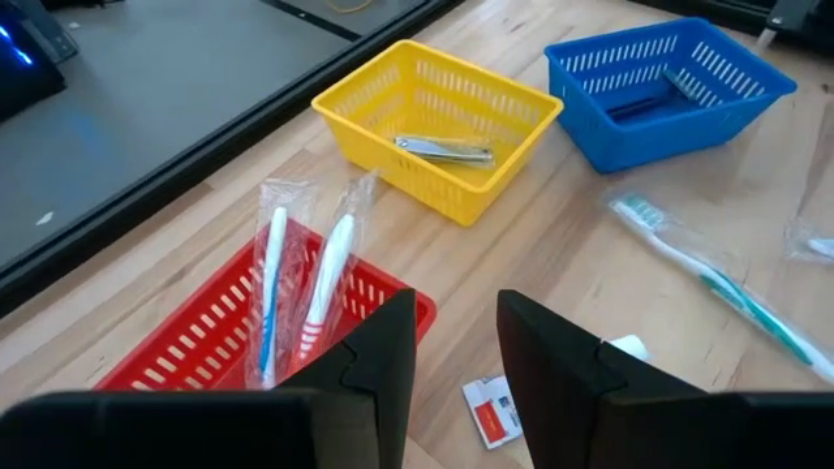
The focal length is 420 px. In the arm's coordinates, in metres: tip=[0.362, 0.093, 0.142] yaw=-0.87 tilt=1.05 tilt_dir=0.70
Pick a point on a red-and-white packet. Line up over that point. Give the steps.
Red-and-white packet: pixel (495, 411)
Going straight down, the gripper lands at: (440, 453)
Gap right in the image ≈ 0.031 m
Gap up in the image ≈ 0.020 m
Image right, in the arm's axes = (cos(yaw), sin(yaw)) = (cos(-0.87), sin(-0.87)) = (0.645, -0.764)
Image up, in the arm's axes = (-sin(yaw), cos(yaw)) = (0.764, 0.645)
Move = gap right × image right + gap up × image up = 0.031 × (0.645, -0.764) + 0.020 × (0.764, 0.645) = (0.035, -0.011) m
Goal = tip + move = (0.362, 0.093) + (0.035, -0.011) = (0.397, 0.082) m
Length of the move = √(0.035² + (-0.011)²) = 0.037 m
Lined up already (within 0.02 m)? 0.037 ≥ 0.02, so no
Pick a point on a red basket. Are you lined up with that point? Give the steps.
Red basket: pixel (196, 345)
Going straight down, the gripper lands at: (440, 453)
Gap right in the image ≈ -0.132 m
Gap up in the image ≈ 0.046 m
Image right, in the arm's axes = (cos(yaw), sin(yaw)) = (cos(-0.87), sin(-0.87)) = (0.645, -0.764)
Image up, in the arm's axes = (-sin(yaw), cos(yaw)) = (0.764, 0.645)
Move = gap right × image right + gap up × image up = -0.132 × (0.645, -0.764) + 0.046 × (0.764, 0.645) = (-0.050, 0.131) m
Goal = tip + move = (0.362, 0.093) + (-0.050, 0.131) = (0.312, 0.224) m
Length of the move = √((-0.050)² + 0.131²) = 0.140 m
Lined up (within 0.02 m)? 0.140 ≥ 0.02, so no
